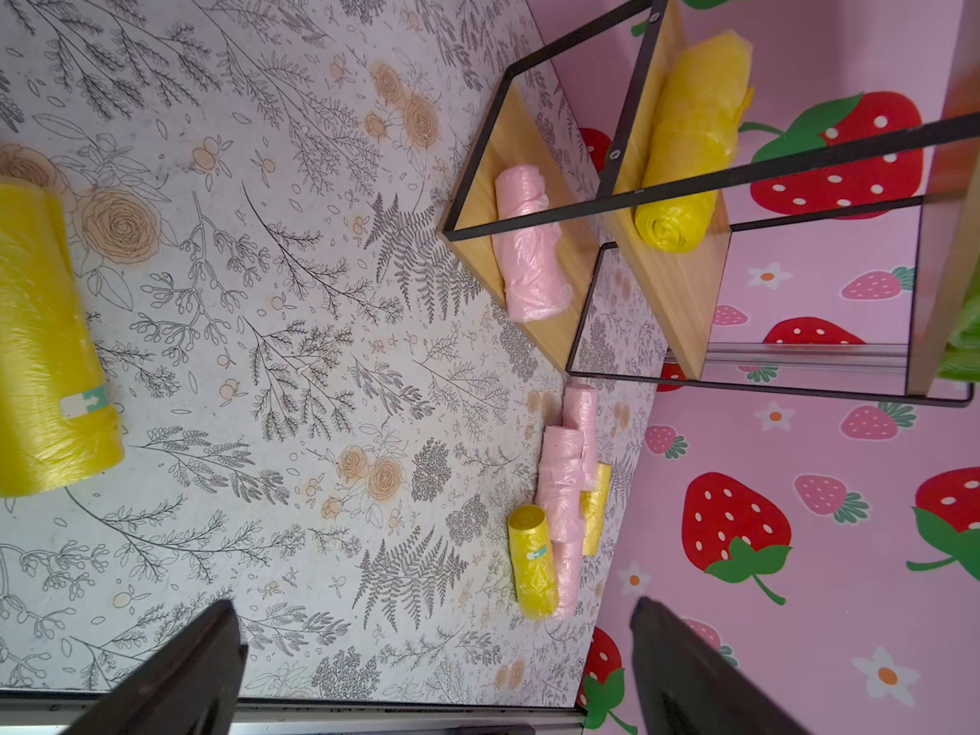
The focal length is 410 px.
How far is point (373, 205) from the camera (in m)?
0.35
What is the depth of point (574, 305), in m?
0.58
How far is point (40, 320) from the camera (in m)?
0.18
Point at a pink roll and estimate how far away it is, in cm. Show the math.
Position in the image: (558, 488)
Edge pixels: (538, 485), (582, 484)
Size in the image = sqrt((582 - 538)**2 + (485 - 484)**2) = 44 px
Real size ~ 5.6 cm
Depth = focal length * real size / size in the image = 410 * 5.6 / 44 = 52.2 cm
